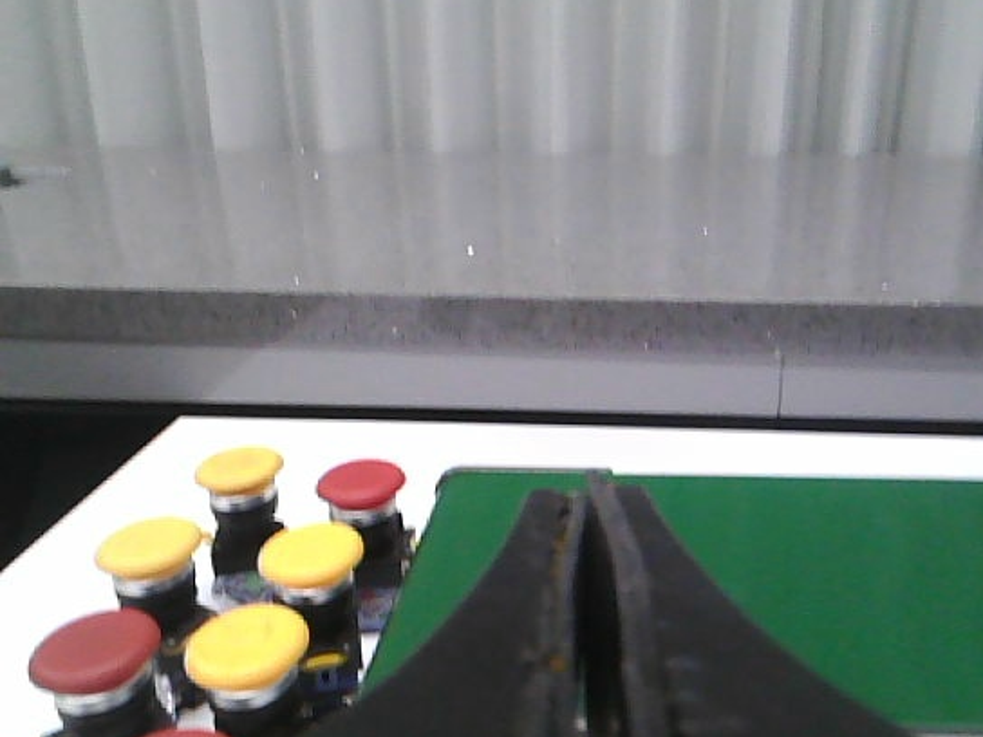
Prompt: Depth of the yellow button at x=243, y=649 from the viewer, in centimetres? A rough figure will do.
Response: 29 cm

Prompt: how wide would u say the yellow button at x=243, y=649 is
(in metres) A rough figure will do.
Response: 0.04 m

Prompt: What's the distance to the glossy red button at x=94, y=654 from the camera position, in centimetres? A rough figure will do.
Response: 28 cm

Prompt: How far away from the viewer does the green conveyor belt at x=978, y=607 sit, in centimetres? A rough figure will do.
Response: 31 cm

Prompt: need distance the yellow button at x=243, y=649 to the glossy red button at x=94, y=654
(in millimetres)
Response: 46 mm

